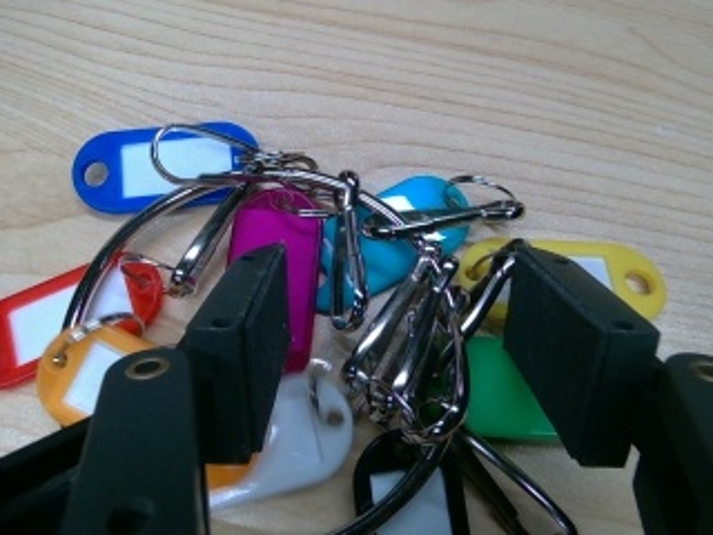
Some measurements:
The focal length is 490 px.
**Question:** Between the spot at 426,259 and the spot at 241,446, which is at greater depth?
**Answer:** the spot at 426,259

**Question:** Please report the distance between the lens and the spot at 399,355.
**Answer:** ~0.088 m

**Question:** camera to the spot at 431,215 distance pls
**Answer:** ~0.102 m

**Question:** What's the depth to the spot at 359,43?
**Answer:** ~0.144 m

